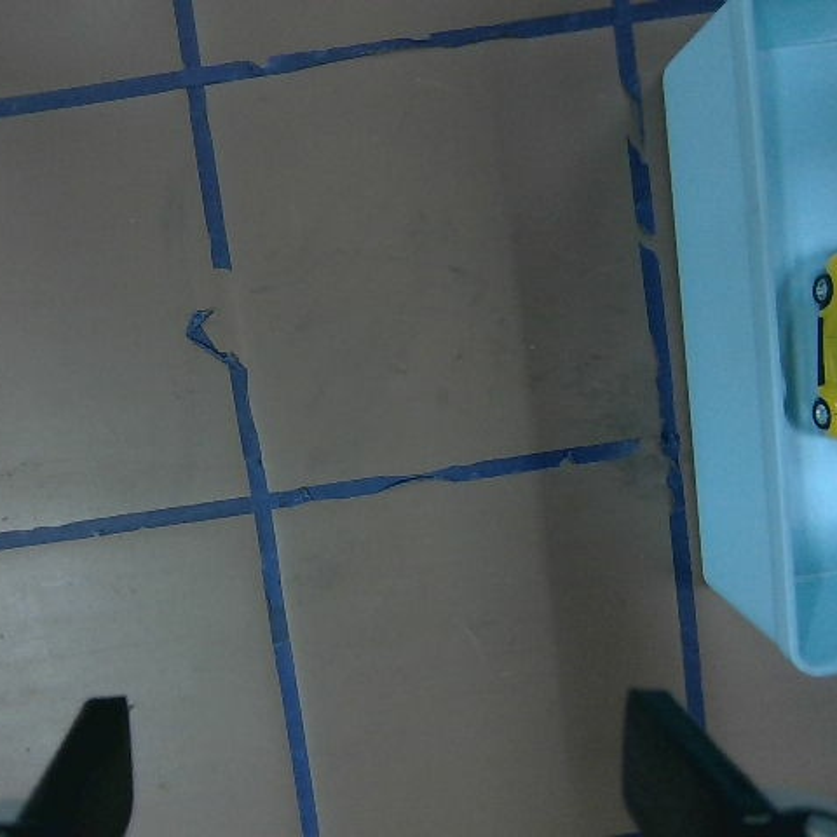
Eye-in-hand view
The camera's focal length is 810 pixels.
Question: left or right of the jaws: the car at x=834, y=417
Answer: Right.

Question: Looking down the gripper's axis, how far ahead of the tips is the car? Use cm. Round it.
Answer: 28 cm.

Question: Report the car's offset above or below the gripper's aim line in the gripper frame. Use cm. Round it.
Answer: 3 cm up.

